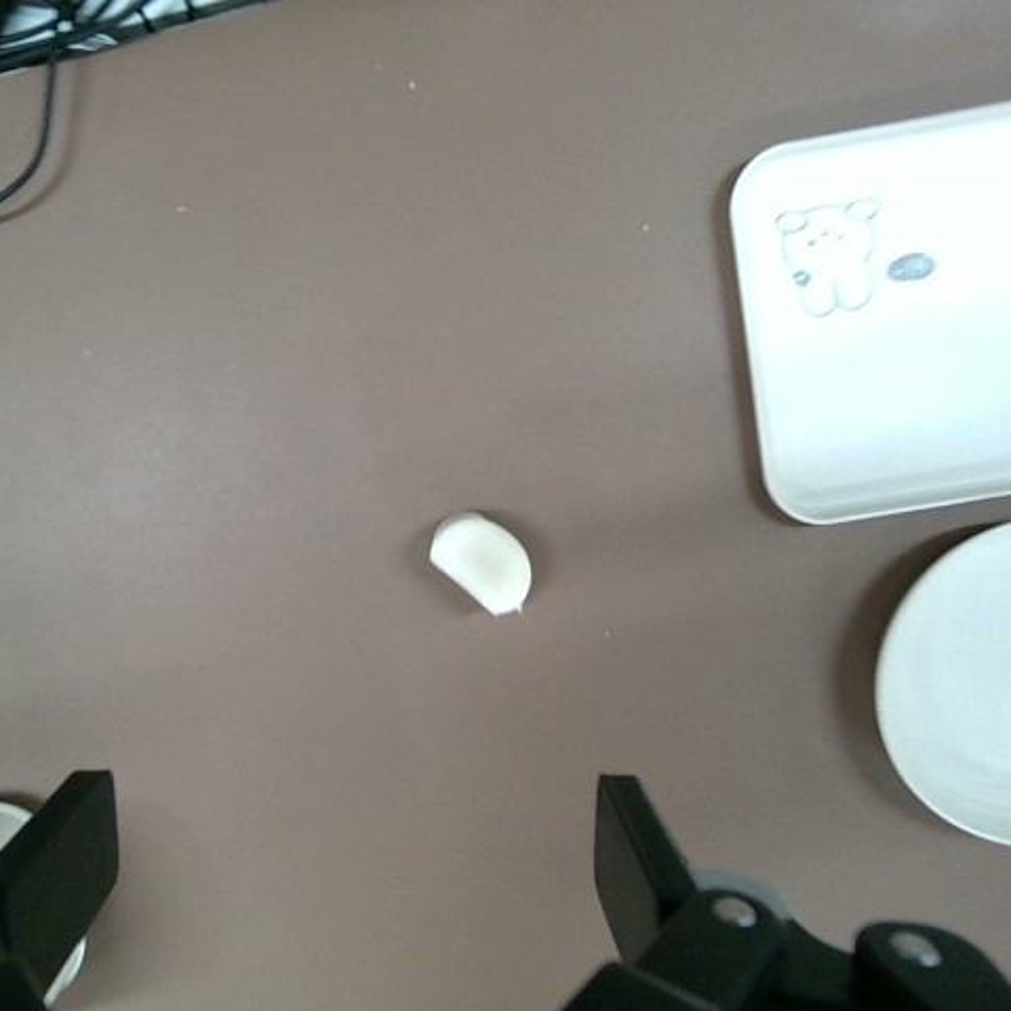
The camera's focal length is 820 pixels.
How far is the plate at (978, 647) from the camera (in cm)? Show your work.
Physical size ≈ 18.1 cm
Edge pixels: (975, 538), (975, 833)
Size in the image = 833 - 538 = 295 px
Depth = focal length * physical size / size in the image = 820 * 18.1 / 295 = 50.3 cm
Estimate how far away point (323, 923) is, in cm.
53.0
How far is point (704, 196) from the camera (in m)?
0.478
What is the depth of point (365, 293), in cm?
49.1
